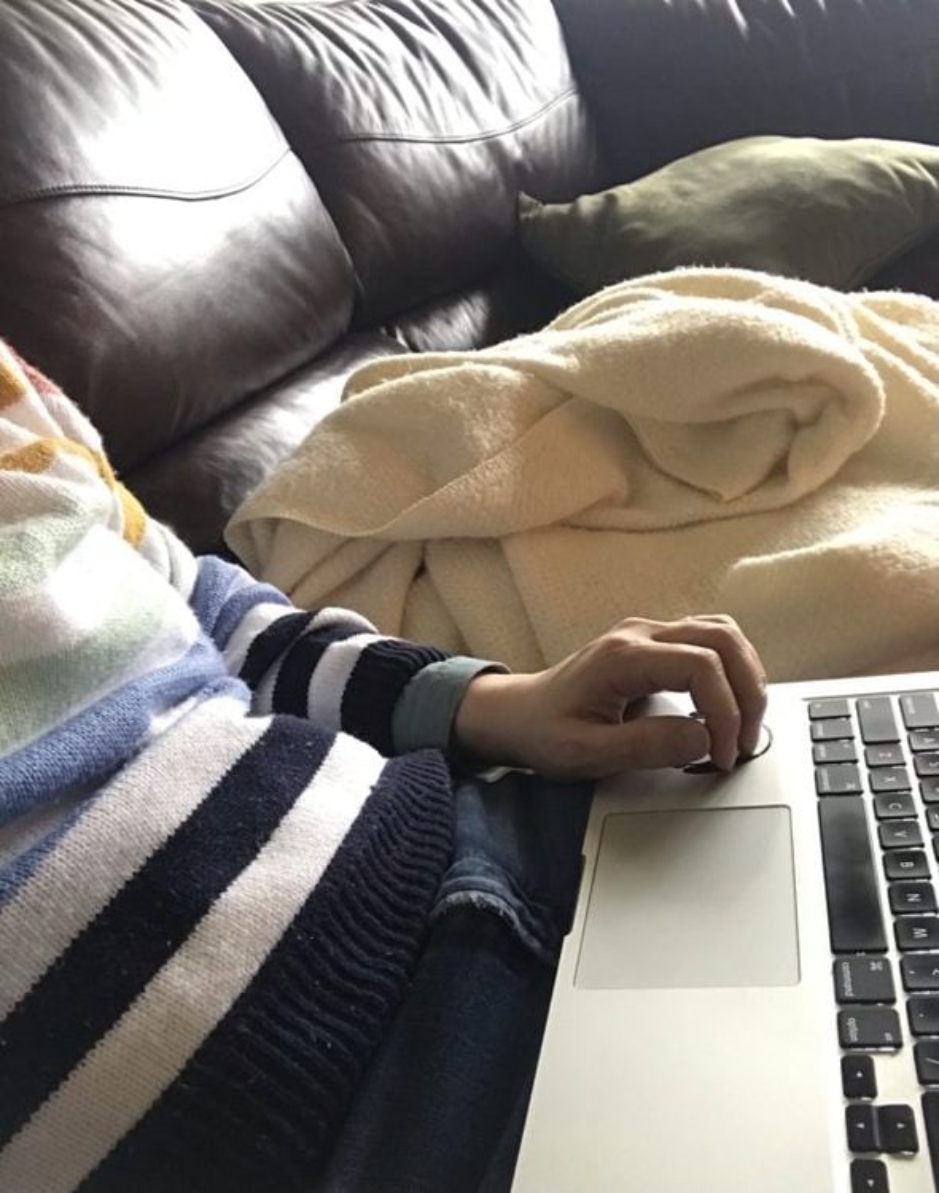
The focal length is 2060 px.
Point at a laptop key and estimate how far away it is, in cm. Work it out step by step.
Pixel: (850, 877)
Edge pixels: (841, 799), (860, 952)
Size in pixels = √((860 - 841)² + (952 - 799)²) = 154 px
Real size ≈ 6.4 cm
Distance = focal length · real size / size in pixels = 2060 · 6.4 / 154 = 85.6 cm
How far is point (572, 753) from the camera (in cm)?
97.1
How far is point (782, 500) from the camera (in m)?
1.152
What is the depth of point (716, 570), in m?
1.126
